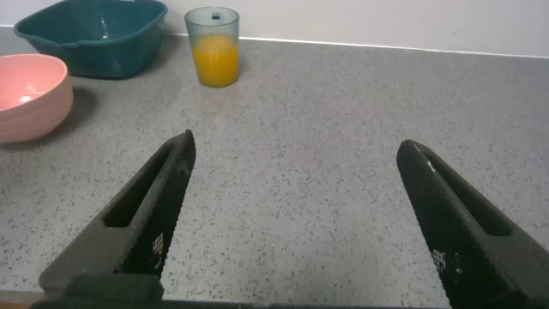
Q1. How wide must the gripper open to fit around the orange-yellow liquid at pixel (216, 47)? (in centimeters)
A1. About 7.0 centimeters across.

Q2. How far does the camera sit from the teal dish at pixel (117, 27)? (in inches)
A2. Depth: 22.7 inches.

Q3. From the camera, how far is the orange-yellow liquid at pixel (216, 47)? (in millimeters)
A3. 432 millimeters or so.

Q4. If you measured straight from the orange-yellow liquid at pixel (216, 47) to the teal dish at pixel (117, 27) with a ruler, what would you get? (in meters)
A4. It comes to 0.297 meters.

